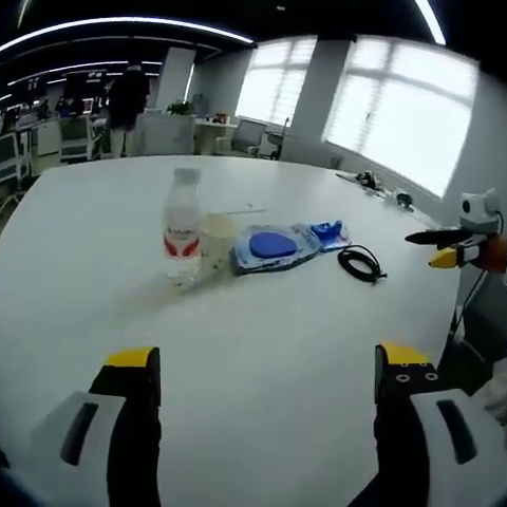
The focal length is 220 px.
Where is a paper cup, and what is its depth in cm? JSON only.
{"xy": [220, 227], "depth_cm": 33.3}
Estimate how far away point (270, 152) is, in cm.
305.7
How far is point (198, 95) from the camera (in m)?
4.829
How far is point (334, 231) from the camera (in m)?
0.571
